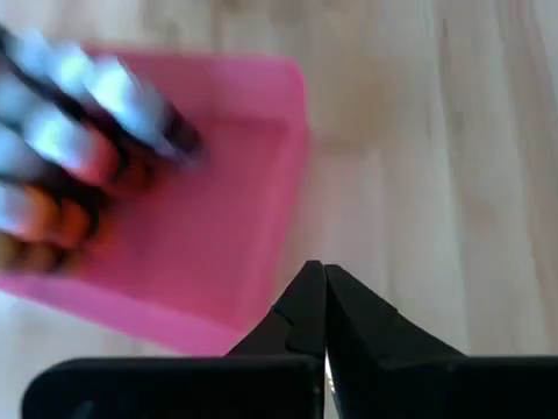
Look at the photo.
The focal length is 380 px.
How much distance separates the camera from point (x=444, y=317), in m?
It's roughly 0.236 meters from the lens.
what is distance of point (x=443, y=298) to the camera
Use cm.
Looks like 23.9 centimeters.
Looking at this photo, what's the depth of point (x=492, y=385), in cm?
Roughly 3.5 centimeters.
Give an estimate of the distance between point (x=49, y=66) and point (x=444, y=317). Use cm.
About 29.0 centimeters apart.
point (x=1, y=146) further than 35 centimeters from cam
Nope
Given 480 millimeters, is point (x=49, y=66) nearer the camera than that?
Yep
